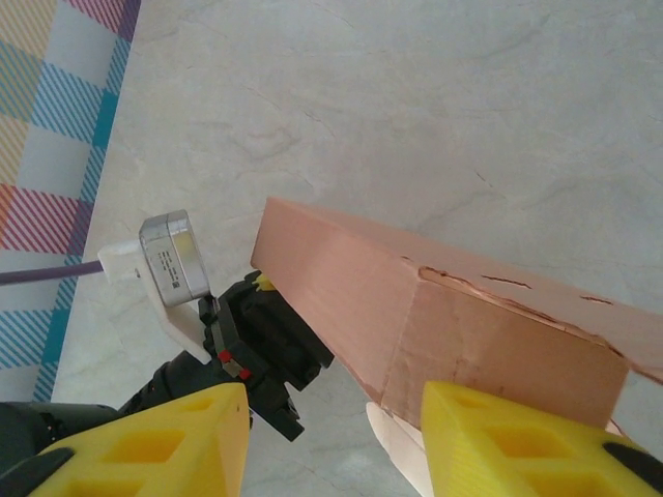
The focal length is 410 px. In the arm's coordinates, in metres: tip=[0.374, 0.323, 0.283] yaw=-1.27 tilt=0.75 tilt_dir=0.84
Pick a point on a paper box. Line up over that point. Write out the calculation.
Paper box: pixel (410, 310)
Going straight down, the gripper lands at: (364, 390)
Error right in the image ≈ 0.015 m
Error up in the image ≈ 0.022 m
Image right, in the arm's axes = (cos(yaw), sin(yaw)) = (cos(-1.27), sin(-1.27)) = (0.296, -0.955)
Image up, in the arm's axes = (-sin(yaw), cos(yaw)) = (0.955, 0.296)
Move = error right × image right + error up × image up = 0.015 × (0.296, -0.955) + 0.022 × (0.955, 0.296) = (0.025, -0.008) m
Goal = tip + move = (0.374, 0.323) + (0.025, -0.008) = (0.399, 0.315) m
Length of the move = √(0.025² + (-0.008)²) = 0.026 m
Lined up already (within 0.02 m)? 0.026 ≥ 0.02, so no
